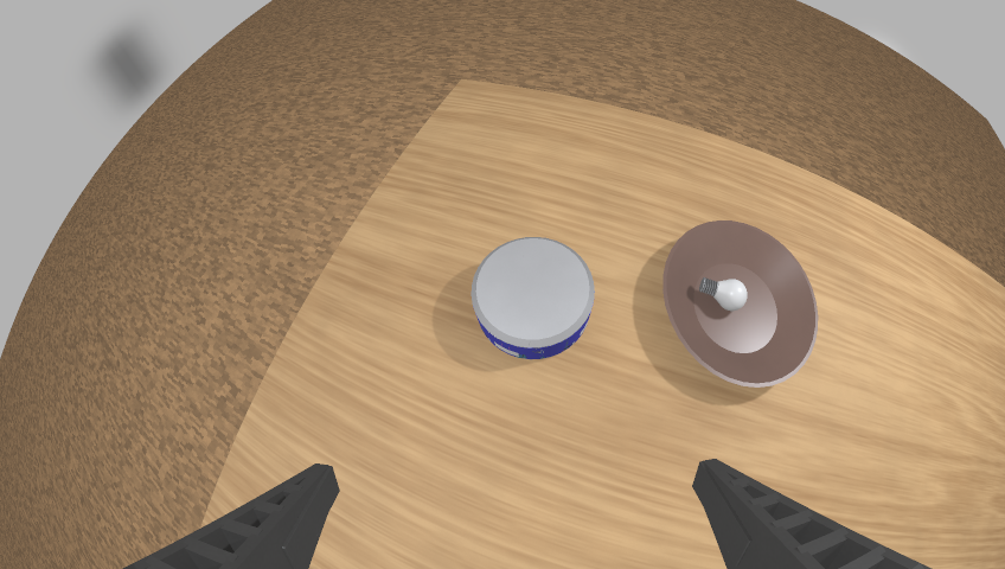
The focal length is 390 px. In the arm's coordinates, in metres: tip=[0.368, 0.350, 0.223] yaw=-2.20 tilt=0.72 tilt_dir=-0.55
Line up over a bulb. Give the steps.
Bulb: at (725, 293)
Spot straight below the gripper: (530, 478)
Gap right in the picture ≈ 0.150 m
Gap up in the picture ≈ 0.118 m
Picture right, in the arm's axes = (cos(yaw), sin(yaw)) = (cos(-2.20), sin(-2.20)) = (-0.589, -0.808)
Picture up, in the arm's axes = (-sin(yaw), cos(yaw)) = (0.808, -0.589)
Move = gap right × picture right + gap up × picture up = 0.150 × (-0.589, -0.808) + 0.118 × (0.808, -0.589) = (0.007, -0.191) m
Target = tip + move = (0.368, 0.350) + (0.007, -0.191) = (0.375, 0.159) m
Length of the move = √(0.007² + (-0.191)²) = 0.191 m
Lined up to begin with (within 0.02 m)? 0.191 ≥ 0.02, so no
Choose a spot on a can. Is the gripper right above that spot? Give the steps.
Can: at (532, 296)
Spot straight below the gripper: (530, 478)
Gap right in the picture ≈ 0.005 m
Gap up in the picture ≈ 0.117 m
Picture right, in the arm's axes = (cos(yaw), sin(yaw)) = (cos(-2.20), sin(-2.20)) = (-0.589, -0.808)
Picture up, in the arm's axes = (-sin(yaw), cos(yaw)) = (0.808, -0.589)
Move = gap right × picture right + gap up × picture up = 0.005 × (-0.589, -0.808) + 0.117 × (0.808, -0.589) = (0.092, -0.073) m
Target = tip + move = (0.368, 0.350) + (0.092, -0.073) = (0.460, 0.277) m
Length of the move = √(0.092² + (-0.073)²) = 0.117 m
Lined up (within 0.02 m)? 0.117 ≥ 0.02, so no
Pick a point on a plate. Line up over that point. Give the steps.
Plate: at (767, 314)
Spot straight below the gripper: (530, 478)
Gap right in the picture ≈ 0.197 m
Gap up in the picture ≈ 0.106 m
Picture right, in the arm's axes = (cos(yaw), sin(yaw)) = (cos(-2.20), sin(-2.20)) = (-0.589, -0.808)
Picture up, in the arm's axes = (-sin(yaw), cos(yaw)) = (0.808, -0.589)
Move = gap right × picture right + gap up × picture up = 0.197 × (-0.589, -0.808) + 0.106 × (0.808, -0.589) = (-0.030, -0.222) m
Target = tip + move = (0.368, 0.350) + (-0.030, -0.222) = (0.338, 0.128) m
Length of the move = √((-0.030)² + (-0.222)²) = 0.224 m
Lined up to begin with (within 0.02 m)? 0.224 ≥ 0.02, so no
